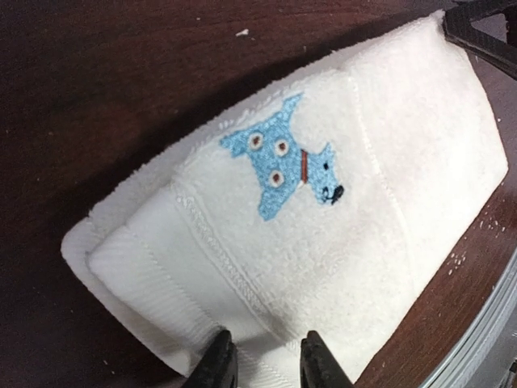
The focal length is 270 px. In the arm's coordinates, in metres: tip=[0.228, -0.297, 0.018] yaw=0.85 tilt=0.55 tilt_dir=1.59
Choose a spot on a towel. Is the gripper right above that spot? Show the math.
Towel: pixel (309, 210)
Going straight down, the gripper lands at: (267, 342)
Error right in the picture: about 0.015 m
Error up in the picture: about 0.049 m
Picture right, in the arm's axes = (cos(yaw), sin(yaw)) = (cos(0.85), sin(0.85)) = (0.660, 0.751)
Picture up, in the arm's axes = (-sin(yaw), cos(yaw)) = (-0.751, 0.660)
Move = error right * picture right + error up * picture up = 0.015 * (0.660, 0.751) + 0.049 * (-0.751, 0.660) = (-0.027, 0.044) m
Target = tip + move = (0.228, -0.297) + (-0.027, 0.044) = (0.201, -0.253) m
Distance to move = sqrt((-0.027)^2 + 0.044^2) = 0.052 m
Lined up (within 0.02 m)? 0.052 >= 0.02, so no
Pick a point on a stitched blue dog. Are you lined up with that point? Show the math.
Stitched blue dog: pixel (280, 163)
Going straight down, the gripper lands at: (267, 342)
Error right in the picture: about 0.002 m
Error up in the picture: about 0.064 m
Picture right, in the arm's axes = (cos(yaw), sin(yaw)) = (cos(0.85), sin(0.85)) = (0.660, 0.751)
Picture up, in the arm's axes = (-sin(yaw), cos(yaw)) = (-0.751, 0.660)
Move = error right * picture right + error up * picture up = 0.002 * (0.660, 0.751) + 0.064 * (-0.751, 0.660) = (-0.047, 0.044) m
Target = tip + move = (0.228, -0.297) + (-0.047, 0.044) = (0.181, -0.253) m
Distance to move = sqrt((-0.047)^2 + 0.044^2) = 0.064 m
Lined up (within 0.02 m)? 0.064 >= 0.02, so no
